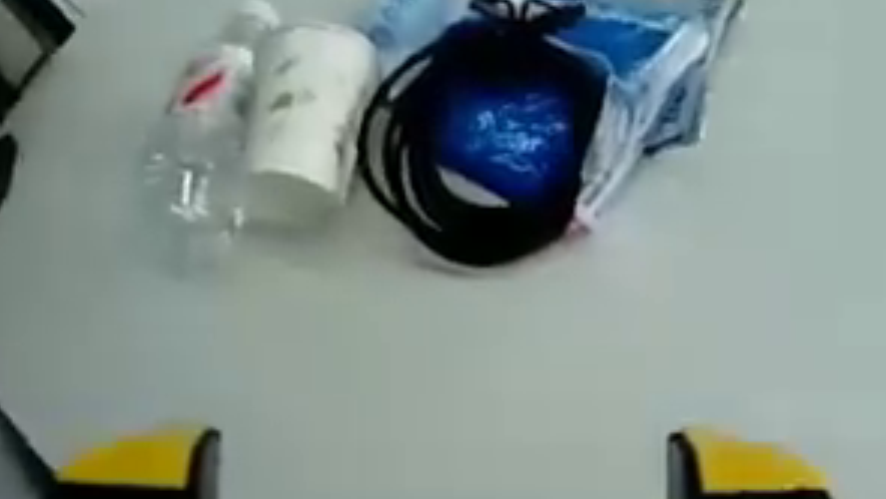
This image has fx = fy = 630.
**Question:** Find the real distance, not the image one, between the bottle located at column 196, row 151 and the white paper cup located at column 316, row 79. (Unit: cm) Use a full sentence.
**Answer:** As the crow flies, the bottle located at column 196, row 151 to the white paper cup located at column 316, row 79 is 7.5 centimetres.

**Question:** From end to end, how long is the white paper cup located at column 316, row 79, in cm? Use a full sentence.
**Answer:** In the real world, the longest dimension of the white paper cup located at column 316, row 79 is about 9.6 centimetres.

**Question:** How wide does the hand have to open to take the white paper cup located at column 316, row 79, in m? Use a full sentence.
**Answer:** A gripper closing on the white paper cup located at column 316, row 79 needs an opening of about 0.048 metres.

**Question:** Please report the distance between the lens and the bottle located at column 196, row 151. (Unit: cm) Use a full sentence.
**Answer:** The depth of the bottle located at column 196, row 151 is 30.2 centimetres.

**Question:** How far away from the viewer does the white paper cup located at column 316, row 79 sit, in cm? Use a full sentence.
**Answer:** The distance from the camera to the white paper cup located at column 316, row 79 is 28.5 centimetres.

